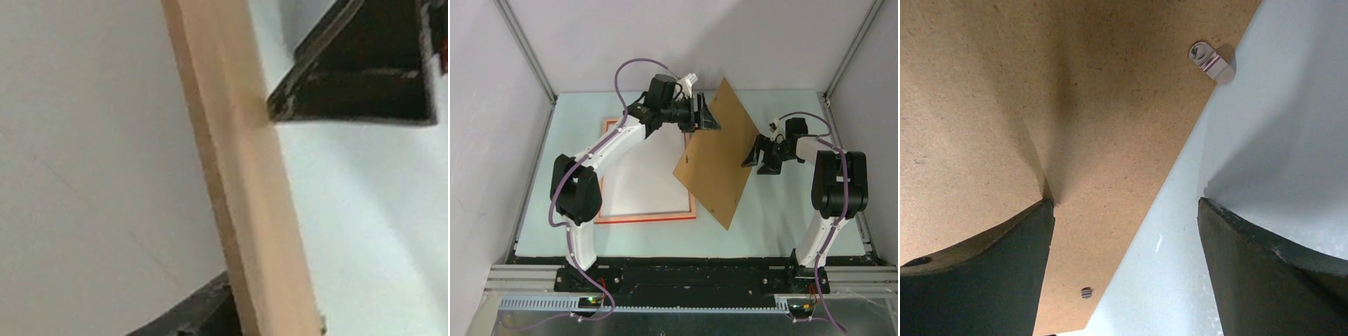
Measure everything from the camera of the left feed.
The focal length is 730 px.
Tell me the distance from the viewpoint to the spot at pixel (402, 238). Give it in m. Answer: 0.458m.
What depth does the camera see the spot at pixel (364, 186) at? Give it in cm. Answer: 44.2cm.
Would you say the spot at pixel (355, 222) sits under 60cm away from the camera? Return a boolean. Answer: True
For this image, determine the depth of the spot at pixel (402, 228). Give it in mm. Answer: 459mm.
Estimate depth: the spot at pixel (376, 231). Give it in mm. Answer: 445mm.
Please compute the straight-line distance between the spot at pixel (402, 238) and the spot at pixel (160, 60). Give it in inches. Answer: 7.6in.
